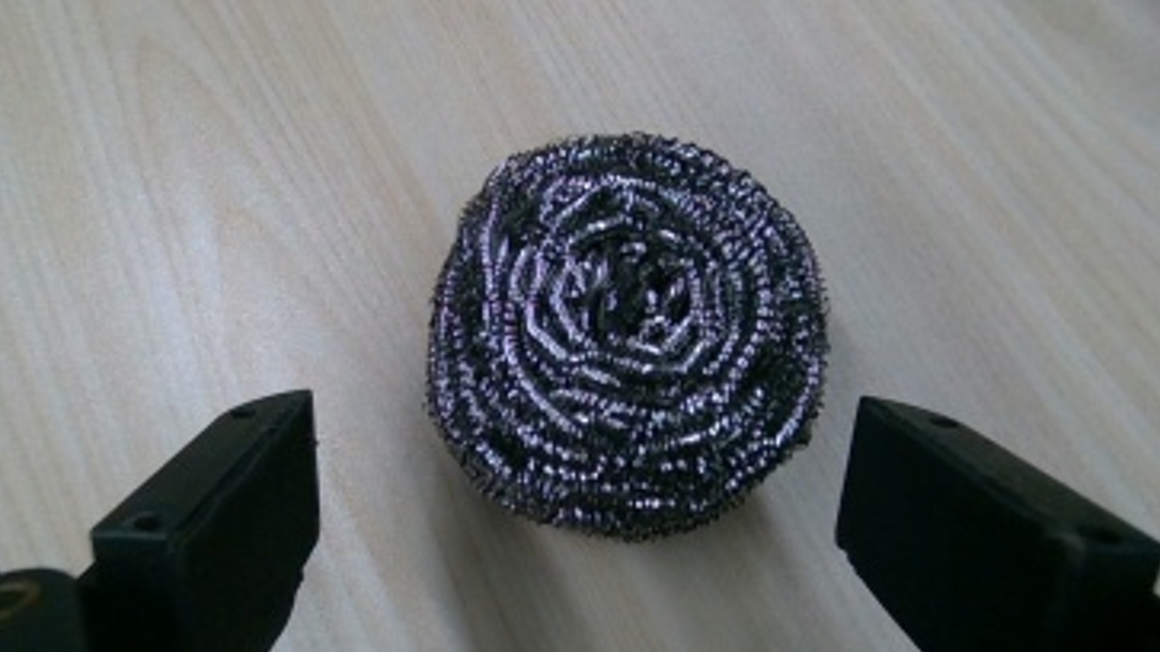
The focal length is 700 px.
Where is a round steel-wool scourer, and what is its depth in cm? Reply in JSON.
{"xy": [631, 333], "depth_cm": 9.2}
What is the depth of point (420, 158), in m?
0.139
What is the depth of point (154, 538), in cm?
6.1
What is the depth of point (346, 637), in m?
0.127
